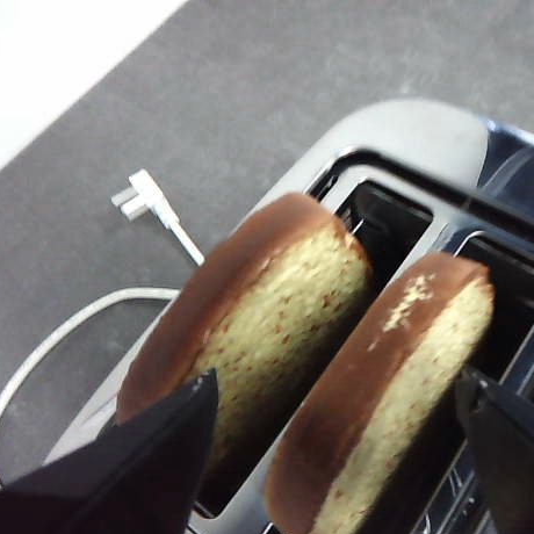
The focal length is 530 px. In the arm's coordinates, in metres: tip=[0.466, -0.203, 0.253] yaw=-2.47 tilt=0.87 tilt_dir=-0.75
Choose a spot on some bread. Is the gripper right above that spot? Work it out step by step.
Bread: at (394, 389)
Where the gripper would land: (345, 398)
Error right in the image ≈ 0.013 m
Error up in the image ≈ 0.004 m
Image right, in the arm's axes = (cos(yaw), sin(yaw)) = (cos(-2.47), sin(-2.47)) = (-0.783, -0.622)
Image up, in the arm's axes = (-sin(yaw), cos(yaw)) = (0.622, -0.783)
Move = error right × image right + error up × image up = 0.013 × (-0.783, -0.622) + 0.004 × (0.622, -0.783) = (-0.008, -0.011) m
Goal = tip + move = (0.466, -0.203) + (-0.008, -0.011) = (0.458, -0.214) m
Distance to move = √((-0.008)² + (-0.011)²) = 0.014 m
Lined up (within 0.02 m)? 0.014 < 0.02, so yes
